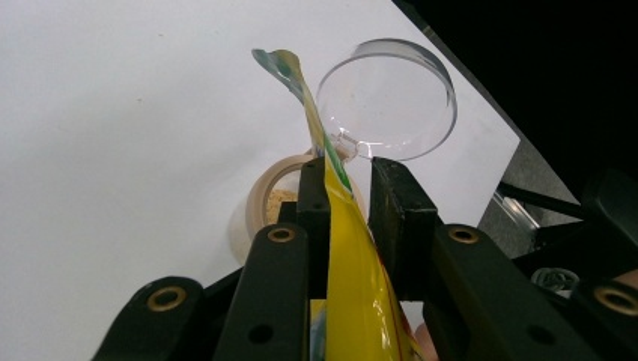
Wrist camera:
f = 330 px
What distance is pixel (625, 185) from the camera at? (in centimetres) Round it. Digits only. 37
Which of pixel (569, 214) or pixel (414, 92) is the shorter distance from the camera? pixel (414, 92)
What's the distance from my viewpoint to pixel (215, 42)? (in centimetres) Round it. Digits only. 32
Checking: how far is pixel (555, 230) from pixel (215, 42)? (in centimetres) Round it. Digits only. 146
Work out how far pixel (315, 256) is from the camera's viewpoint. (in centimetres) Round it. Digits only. 8
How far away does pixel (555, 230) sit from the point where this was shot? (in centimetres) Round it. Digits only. 128
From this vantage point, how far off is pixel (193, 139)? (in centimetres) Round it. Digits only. 29
